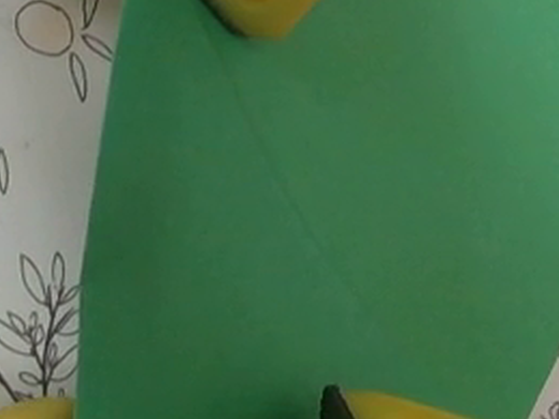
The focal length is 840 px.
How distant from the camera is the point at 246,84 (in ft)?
0.313

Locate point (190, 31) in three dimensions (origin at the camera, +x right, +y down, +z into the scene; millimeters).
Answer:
(-9, -18, 82)

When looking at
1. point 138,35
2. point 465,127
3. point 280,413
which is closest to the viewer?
point 138,35

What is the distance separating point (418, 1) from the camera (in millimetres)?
121

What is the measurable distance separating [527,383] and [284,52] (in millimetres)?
62

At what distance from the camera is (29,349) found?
4.04 inches

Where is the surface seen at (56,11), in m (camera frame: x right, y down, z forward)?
(-0.031, -0.028, 0.114)

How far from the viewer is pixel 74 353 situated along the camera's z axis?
10.5 centimetres

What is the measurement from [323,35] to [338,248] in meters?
0.027

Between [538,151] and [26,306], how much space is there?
80mm

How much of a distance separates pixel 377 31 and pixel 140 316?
5.4 cm

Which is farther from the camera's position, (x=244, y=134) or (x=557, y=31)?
(x=557, y=31)

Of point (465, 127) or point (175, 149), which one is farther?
point (465, 127)

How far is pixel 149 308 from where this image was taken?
0.085m

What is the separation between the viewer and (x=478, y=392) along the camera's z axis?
123mm

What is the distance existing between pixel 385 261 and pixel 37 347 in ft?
0.151

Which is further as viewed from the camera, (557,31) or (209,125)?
(557,31)

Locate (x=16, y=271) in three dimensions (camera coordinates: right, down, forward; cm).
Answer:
(-3.3, 0.8, 10.4)

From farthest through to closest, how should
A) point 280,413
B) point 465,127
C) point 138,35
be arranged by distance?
point 465,127
point 280,413
point 138,35

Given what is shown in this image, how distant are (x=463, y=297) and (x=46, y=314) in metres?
0.057

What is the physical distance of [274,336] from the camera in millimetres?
99

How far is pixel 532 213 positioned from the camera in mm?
131

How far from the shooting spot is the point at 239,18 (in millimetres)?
82
